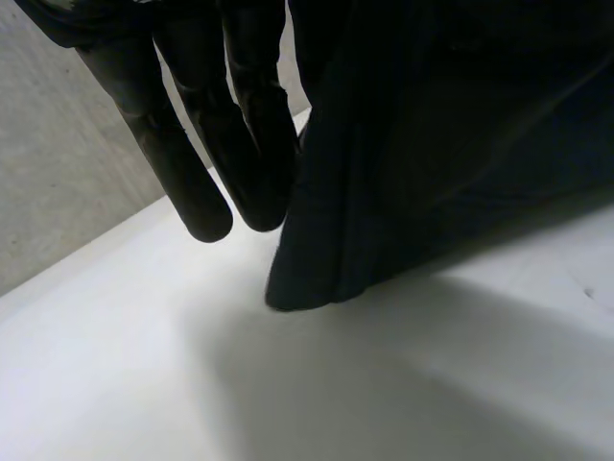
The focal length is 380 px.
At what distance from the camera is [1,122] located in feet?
1.514

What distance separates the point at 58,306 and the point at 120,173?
0.734 ft

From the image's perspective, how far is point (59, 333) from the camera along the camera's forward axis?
341 millimetres

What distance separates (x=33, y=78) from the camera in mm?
473

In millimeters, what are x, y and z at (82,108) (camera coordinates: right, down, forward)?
(-306, -170, 506)

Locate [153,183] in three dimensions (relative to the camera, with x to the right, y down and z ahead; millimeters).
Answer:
(-233, -75, 569)

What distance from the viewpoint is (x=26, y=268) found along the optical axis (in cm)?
49.2

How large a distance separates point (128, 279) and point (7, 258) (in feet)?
0.752

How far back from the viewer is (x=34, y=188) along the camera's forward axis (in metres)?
0.487

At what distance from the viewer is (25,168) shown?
479 mm

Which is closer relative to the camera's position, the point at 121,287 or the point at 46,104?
the point at 121,287

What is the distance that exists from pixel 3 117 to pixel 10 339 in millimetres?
277

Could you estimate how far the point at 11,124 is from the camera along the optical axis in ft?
1.532

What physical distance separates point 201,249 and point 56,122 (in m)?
0.302

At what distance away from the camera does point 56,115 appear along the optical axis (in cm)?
49.1

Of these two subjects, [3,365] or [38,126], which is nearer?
[3,365]

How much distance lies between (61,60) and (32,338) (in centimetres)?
35.6

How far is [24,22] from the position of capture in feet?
1.516

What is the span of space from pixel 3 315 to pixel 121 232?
157mm

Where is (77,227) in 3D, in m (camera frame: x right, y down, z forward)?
(-0.320, -0.009, 0.519)
